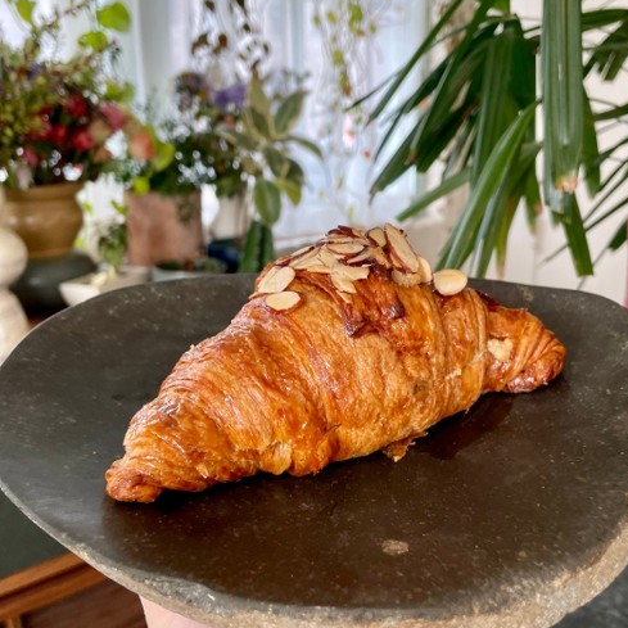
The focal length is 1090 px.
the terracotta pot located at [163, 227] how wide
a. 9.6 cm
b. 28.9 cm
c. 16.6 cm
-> a.
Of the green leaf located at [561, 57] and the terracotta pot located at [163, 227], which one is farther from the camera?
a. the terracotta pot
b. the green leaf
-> a.
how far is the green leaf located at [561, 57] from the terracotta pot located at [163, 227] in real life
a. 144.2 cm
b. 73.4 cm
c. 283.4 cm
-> b.
